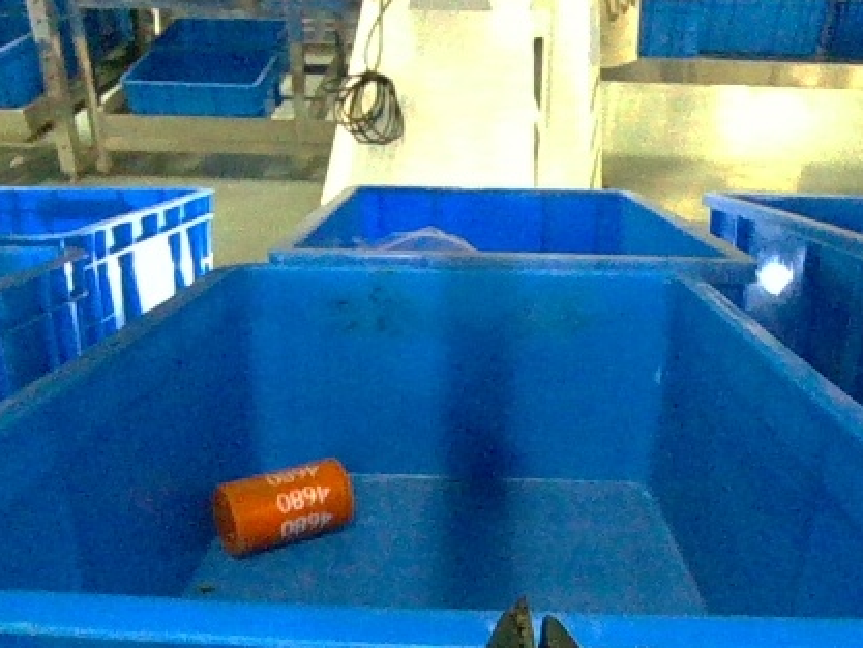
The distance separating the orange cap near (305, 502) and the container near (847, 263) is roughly 478 millimetres.
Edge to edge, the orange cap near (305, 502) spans 44 millimetres.
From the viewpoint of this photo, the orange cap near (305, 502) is 519 millimetres away.
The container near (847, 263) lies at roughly 668 millimetres from the camera.
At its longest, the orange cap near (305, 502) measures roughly 86 millimetres.
